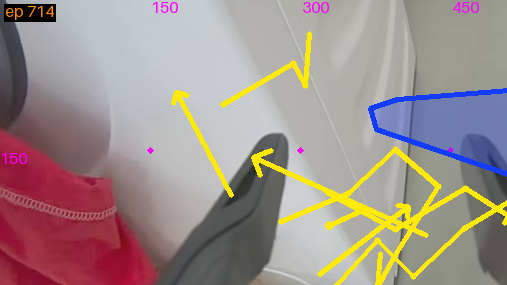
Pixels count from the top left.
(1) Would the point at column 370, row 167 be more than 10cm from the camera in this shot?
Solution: yes
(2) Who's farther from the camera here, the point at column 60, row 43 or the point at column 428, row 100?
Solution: point at column 428, row 100
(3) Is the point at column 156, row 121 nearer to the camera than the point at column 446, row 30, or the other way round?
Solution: point at column 156, row 121
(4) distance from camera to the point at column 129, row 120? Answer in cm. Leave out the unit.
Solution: 25.9
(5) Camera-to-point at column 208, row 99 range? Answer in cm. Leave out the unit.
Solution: 22.7
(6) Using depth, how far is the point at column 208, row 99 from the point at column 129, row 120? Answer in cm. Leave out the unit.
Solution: 5.5
